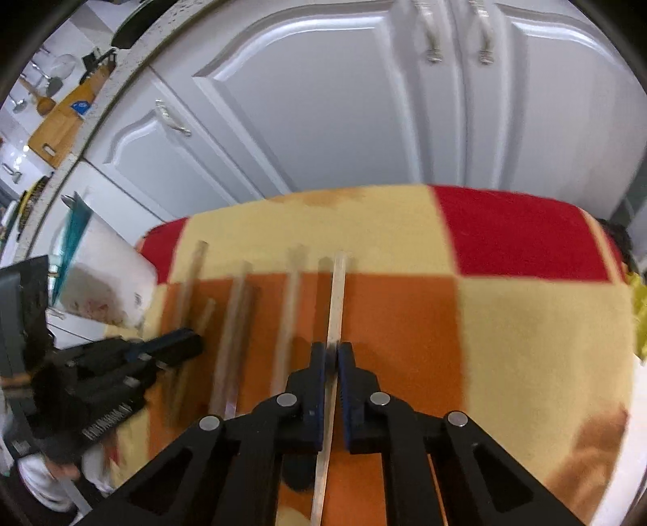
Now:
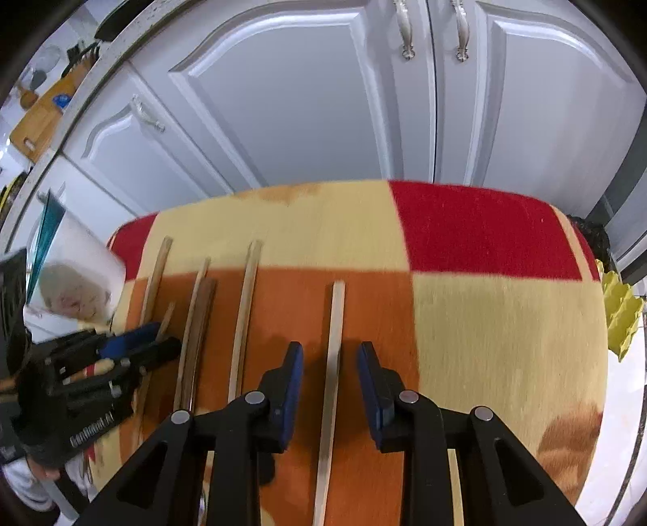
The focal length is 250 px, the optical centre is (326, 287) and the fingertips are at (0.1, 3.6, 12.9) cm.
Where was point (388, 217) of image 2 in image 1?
[432, 221]
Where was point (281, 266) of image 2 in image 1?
[325, 270]
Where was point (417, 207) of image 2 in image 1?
[459, 212]
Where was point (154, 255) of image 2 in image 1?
[187, 259]
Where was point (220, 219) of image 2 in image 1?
[259, 223]
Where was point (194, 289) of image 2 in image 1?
[232, 293]
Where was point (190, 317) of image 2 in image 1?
[227, 321]
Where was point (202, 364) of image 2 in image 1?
[244, 370]
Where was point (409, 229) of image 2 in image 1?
[452, 233]
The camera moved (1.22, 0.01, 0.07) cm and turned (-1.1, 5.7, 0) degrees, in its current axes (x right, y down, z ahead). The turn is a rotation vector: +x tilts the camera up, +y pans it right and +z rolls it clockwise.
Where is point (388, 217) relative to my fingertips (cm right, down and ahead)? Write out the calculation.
Same point in image 1: (432, 221)
Lens distortion: too large to triangulate
Estimated depth ≈ 15.1 cm
Right of the camera ≈ 4.0 cm
Down from the camera ≈ -4.5 cm
From the fingertips = (right, down, depth) - fingertips = (4.0, -4.5, 15.1) - (0.1, 3.6, 12.9) = (3.9, -8.1, 2.2) cm
If I closed now, would that point be between the fingertips? no
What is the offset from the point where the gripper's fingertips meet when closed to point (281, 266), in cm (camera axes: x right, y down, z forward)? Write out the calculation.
Same point in image 1: (325, 270)
Lens distortion: small
Without the rotation = (325, 270) rotated by (1.1, -5.7, 0) degrees = (300, 265)
Parallax in x = 300 - 281 = 19 px
Pixels from centre = 300 - 326 = -26 px
Depth = (focal length × move right - pixels from centre × move ahead) / parallax = (250 × 1.22 - (-26) × 0.07) / 19 = (305 - (-1.82)) / 19 = 306.82 / 19 = 16.1 cm
Right of the camera = (x - centre x) × depth / focal length = (281 - 326) × 16.1 / 250 = -2.9 cm
Down from the camera = (y - centre y) × depth / focal length = (266 - 287) × 16.1 / 250 = -1.4 cm
From the fingertips = (right, down, depth) - fingertips = (-2.9, -1.4, 16.1) - (0.1, 3.6, 12.9) = (-3.0, -5.0, 3.2) cm
If I closed now, would that point be between the fingertips? no
